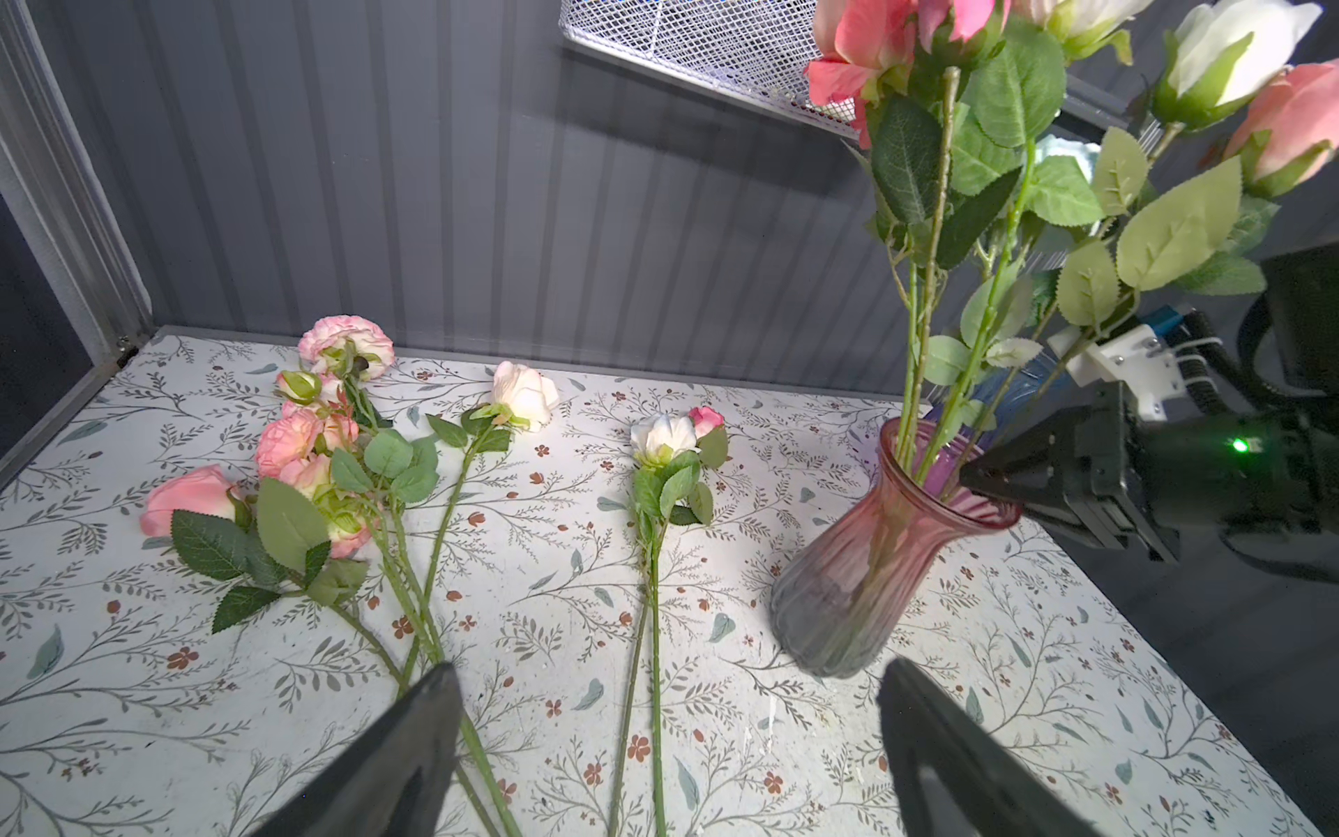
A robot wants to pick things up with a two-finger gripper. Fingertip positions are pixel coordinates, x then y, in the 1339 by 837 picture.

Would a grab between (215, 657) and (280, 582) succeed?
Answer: No

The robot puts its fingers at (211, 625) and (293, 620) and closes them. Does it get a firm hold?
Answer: Yes

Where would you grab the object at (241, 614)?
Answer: [[208, 628], [285, 631]]

